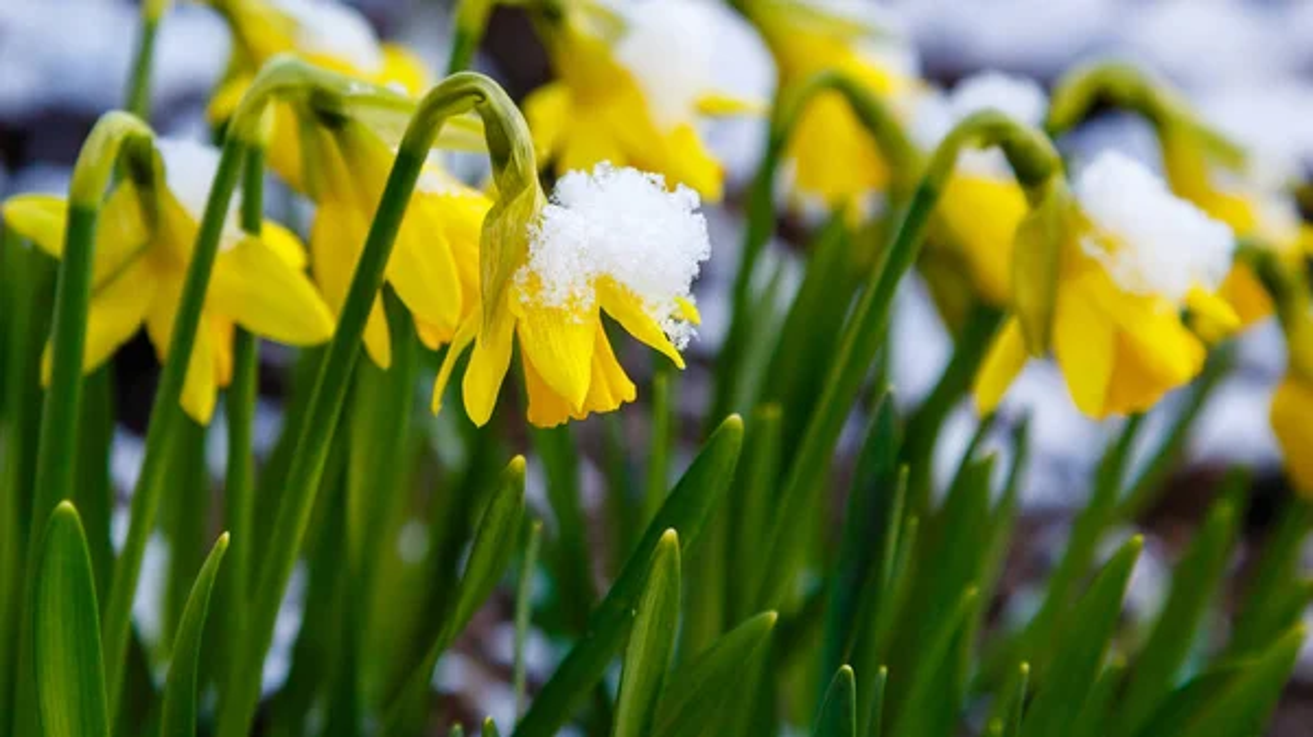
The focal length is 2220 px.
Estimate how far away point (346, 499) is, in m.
0.537
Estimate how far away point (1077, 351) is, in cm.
51.6
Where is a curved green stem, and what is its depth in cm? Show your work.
Pixel: (876, 322)
Opposite edges: (758, 602), (1003, 117)
Apparent size = sqrt((1003 - 758)^2 + (602 - 117)^2) = 543 px
Real size: about 12.4 cm
Distance from the camera = focal length * real size / apparent size = 2220 * 12.4 / 543 = 50.7 cm
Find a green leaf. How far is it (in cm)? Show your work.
Pixel: (473, 580)
Opposite edges: (394, 729), (524, 460)
Apparent size = sqrt((524 - 394)^2 + (729 - 460)^2) = 299 px
Real size: about 6.1 cm
Distance from the camera = focal length * real size / apparent size = 2220 * 6.1 / 299 = 45.3 cm
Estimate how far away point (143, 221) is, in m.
0.481
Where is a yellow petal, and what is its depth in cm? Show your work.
Pixel: (425, 265)
Opposite edges: (414, 197), (436, 329)
Apparent size = sqrt((436 - 414)^2 + (329 - 197)^2) = 134 px
Real size: about 2.8 cm
Distance from the camera = focal length * real size / apparent size = 2220 * 2.8 / 134 = 46.4 cm
